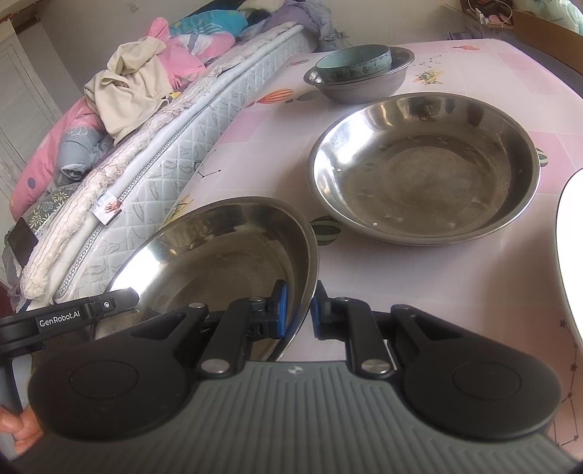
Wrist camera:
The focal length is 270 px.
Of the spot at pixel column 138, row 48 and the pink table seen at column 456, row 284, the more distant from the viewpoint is the spot at pixel column 138, row 48.
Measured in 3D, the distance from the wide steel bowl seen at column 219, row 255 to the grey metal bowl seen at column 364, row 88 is 269 millimeters.
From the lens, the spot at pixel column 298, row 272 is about 153 millimeters away.
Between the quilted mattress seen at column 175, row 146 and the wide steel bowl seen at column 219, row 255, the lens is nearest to the wide steel bowl.
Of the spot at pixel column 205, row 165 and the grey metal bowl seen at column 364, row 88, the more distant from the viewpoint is the spot at pixel column 205, row 165.
